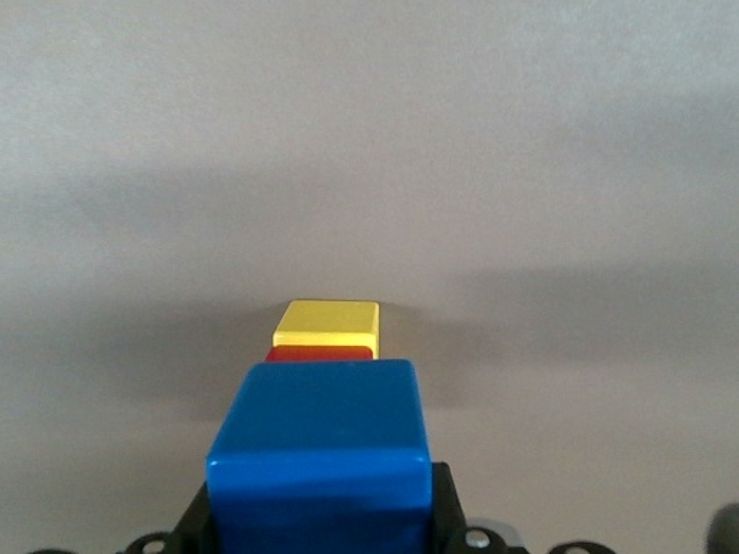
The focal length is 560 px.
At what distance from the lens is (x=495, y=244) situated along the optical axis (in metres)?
0.296

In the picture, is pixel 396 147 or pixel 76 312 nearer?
pixel 396 147

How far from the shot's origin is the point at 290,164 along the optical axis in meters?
0.289

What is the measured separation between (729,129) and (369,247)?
188 millimetres

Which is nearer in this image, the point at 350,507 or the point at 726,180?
the point at 350,507

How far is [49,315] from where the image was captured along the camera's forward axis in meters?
0.321

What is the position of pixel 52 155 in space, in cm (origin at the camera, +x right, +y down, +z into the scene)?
(-16.9, -6.5, 29.3)

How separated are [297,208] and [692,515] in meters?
0.304

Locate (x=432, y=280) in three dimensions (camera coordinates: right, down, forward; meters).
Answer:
(0.034, 0.002, 0.304)

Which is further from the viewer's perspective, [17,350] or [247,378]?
[17,350]

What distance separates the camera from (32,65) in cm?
28.0

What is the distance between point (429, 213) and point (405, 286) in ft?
0.139

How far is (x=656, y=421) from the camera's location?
321 millimetres

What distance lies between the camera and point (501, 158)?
0.283m

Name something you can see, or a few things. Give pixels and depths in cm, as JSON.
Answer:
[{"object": "blue block", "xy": [319, 493], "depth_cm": 12.0}]

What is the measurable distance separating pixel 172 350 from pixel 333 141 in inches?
6.04

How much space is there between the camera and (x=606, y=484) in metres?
0.335

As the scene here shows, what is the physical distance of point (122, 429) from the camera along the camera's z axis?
34.1 centimetres
